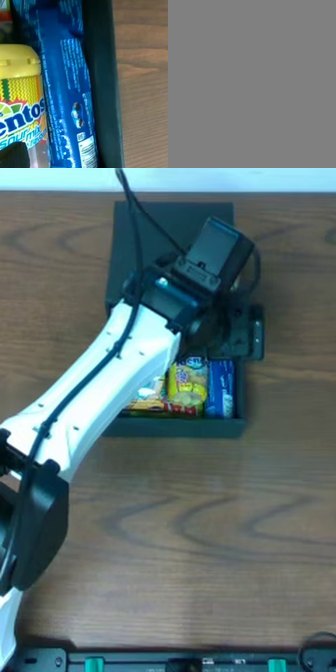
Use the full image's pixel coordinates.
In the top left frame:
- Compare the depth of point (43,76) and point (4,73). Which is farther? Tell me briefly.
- Point (43,76) is farther.
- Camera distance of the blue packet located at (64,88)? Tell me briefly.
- Roughly 17.5 centimeters from the viewpoint.
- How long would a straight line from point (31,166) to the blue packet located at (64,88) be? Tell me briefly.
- Roughly 5.8 centimeters in a straight line.
